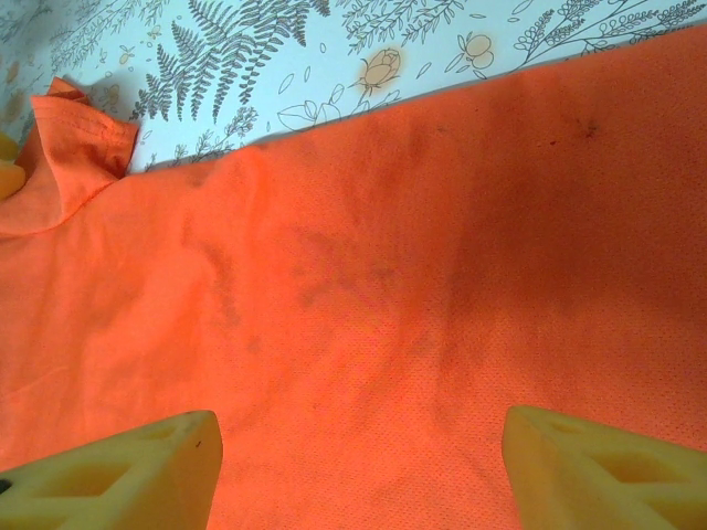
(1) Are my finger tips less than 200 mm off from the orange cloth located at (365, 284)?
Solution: yes
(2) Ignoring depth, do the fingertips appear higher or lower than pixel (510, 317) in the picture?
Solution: lower
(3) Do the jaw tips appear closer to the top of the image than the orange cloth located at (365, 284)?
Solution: no
